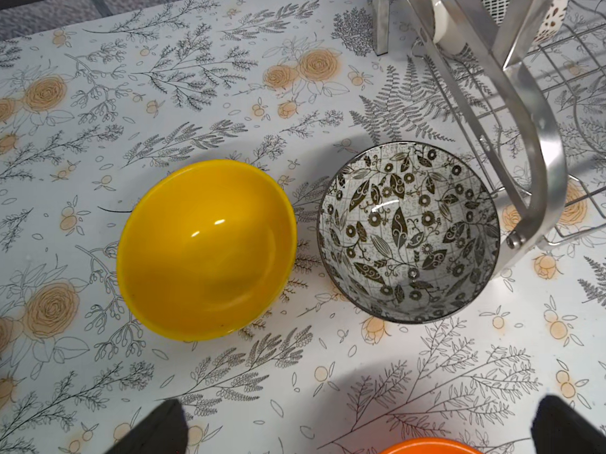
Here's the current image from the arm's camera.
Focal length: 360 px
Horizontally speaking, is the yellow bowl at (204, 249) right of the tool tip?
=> Nope.
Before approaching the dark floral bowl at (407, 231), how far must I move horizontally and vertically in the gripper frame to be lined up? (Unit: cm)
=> 4.0 right; 5.3 down
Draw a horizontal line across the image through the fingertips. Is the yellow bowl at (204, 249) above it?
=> Yep.
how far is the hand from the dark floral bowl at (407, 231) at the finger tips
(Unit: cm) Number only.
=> 19.4
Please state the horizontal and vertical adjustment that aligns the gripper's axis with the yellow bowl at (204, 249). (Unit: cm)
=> 11.3 left; 5.8 down
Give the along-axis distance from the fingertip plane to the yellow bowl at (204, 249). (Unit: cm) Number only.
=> 16.4
